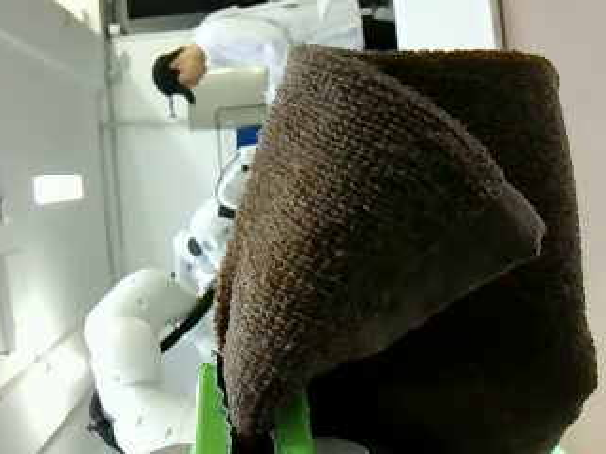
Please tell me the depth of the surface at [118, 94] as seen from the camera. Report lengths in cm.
601.0
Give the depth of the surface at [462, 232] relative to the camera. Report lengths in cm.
12.9
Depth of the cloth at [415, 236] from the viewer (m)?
0.129
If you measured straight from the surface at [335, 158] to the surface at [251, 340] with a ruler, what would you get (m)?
0.038
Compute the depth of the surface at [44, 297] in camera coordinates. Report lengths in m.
4.173
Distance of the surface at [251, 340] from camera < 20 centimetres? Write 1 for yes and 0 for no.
1
